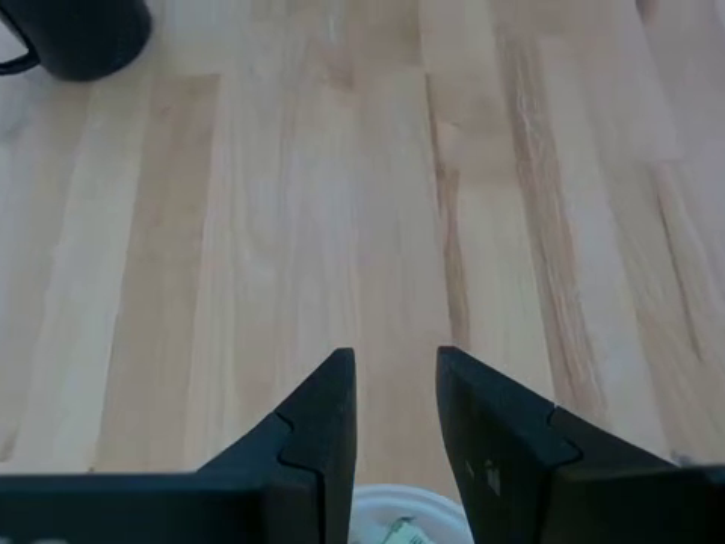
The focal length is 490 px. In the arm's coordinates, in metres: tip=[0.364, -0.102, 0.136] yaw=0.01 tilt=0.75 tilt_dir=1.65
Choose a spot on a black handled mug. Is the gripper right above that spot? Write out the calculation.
Black handled mug: pixel (82, 37)
Spot straight below the gripper: (387, 430)
Offset right in the picture ≈ -0.194 m
Offset up in the picture ≈ 0.247 m
Picture right, in the arm's axes = (cos(yaw), sin(yaw)) = (cos(0.01), sin(0.01)) = (1.000, 0.010)
Picture up, in the arm's axes = (-sin(yaw), cos(yaw)) = (-0.010, 1.000)
Move = offset right × picture right + offset up × picture up = -0.194 × (1.000, 0.010) + 0.247 × (-0.010, 1.000) = (-0.196, 0.245) m
Target = tip + move = (0.364, -0.102) + (-0.196, 0.245) = (0.168, 0.143) m
Length of the move = √((-0.196)² + 0.245²) = 0.314 m
Lined up (within 0.02 m)? 0.314 ≥ 0.02, so no
